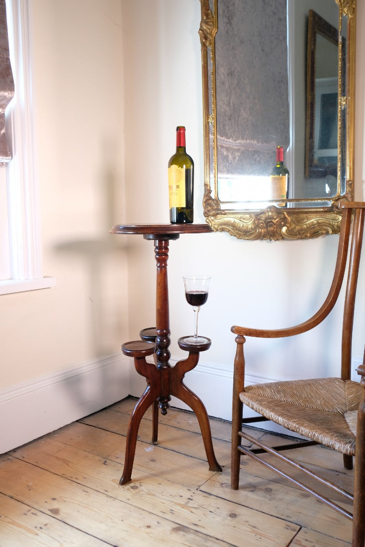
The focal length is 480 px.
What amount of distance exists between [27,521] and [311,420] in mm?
953

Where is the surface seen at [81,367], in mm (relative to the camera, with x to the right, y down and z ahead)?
(-492, 459, 2348)

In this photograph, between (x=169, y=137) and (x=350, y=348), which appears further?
(x=169, y=137)

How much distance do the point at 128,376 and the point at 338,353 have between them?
1.16 m

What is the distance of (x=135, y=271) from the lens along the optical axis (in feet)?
8.51

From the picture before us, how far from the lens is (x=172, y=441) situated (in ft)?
6.83

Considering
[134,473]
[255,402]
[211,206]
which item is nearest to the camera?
[255,402]

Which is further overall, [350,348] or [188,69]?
[188,69]

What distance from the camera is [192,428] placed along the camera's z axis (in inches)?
87.6

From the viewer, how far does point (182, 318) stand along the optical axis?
245 centimetres

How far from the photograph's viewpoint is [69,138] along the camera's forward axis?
224cm

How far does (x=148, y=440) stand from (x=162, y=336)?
1.80 feet

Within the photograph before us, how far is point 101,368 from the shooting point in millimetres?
2457

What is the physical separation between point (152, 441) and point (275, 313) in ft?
2.54

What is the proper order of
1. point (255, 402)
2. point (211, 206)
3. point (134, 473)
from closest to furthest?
point (255, 402) → point (134, 473) → point (211, 206)

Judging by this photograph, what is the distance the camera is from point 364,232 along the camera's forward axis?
1896 millimetres

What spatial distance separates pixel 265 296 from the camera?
2.18 meters

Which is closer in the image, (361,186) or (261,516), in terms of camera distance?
(261,516)

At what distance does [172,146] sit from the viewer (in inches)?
93.8

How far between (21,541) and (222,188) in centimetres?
155

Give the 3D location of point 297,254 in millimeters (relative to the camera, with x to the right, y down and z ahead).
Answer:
(498, -82, 2086)

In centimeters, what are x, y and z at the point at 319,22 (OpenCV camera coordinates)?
(53, -98, 188)

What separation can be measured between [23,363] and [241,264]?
1062 millimetres
